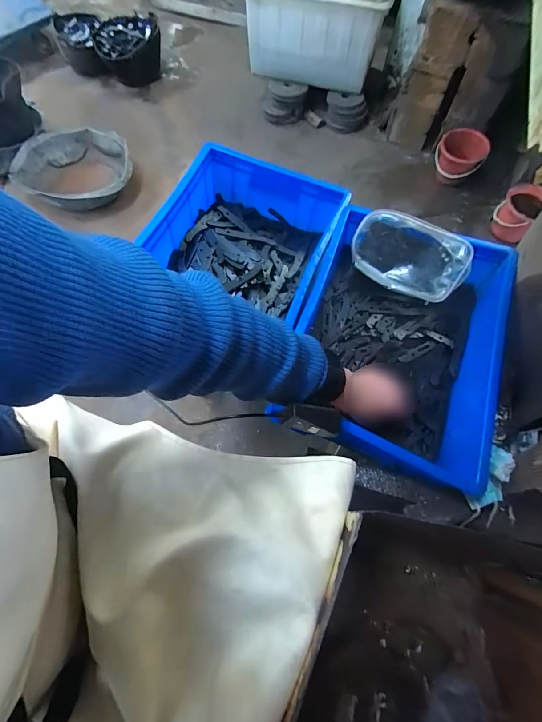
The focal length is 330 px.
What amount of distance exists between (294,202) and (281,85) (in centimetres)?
173.2

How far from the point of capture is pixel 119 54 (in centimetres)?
192.3

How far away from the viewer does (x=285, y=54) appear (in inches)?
70.20

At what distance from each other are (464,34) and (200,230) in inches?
68.16

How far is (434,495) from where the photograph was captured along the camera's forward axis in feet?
1.514

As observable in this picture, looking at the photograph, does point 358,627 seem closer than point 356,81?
Yes

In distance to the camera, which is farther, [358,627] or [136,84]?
[136,84]

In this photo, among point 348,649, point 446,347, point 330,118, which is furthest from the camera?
point 330,118

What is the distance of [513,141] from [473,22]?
1.724 feet

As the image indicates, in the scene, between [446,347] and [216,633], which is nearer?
[216,633]

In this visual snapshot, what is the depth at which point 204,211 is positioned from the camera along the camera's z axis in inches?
26.82

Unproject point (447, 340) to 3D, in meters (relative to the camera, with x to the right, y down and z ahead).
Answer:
(0.319, -0.036, 0.594)

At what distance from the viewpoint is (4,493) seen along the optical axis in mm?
157

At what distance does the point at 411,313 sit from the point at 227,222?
409 millimetres

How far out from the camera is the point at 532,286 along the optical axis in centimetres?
49.1

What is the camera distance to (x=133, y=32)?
1865 millimetres

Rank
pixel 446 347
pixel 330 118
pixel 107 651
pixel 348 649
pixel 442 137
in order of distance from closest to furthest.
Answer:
pixel 107 651 < pixel 348 649 < pixel 446 347 < pixel 442 137 < pixel 330 118

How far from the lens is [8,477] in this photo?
0.159 m

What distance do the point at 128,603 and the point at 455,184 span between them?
82.58 inches

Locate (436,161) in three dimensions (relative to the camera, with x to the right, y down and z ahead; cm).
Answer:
(84.1, -101.4, 167.1)

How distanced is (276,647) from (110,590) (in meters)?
0.153

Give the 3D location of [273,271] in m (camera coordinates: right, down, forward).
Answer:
(0.006, -0.181, 0.667)

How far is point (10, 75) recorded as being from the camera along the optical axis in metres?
1.526
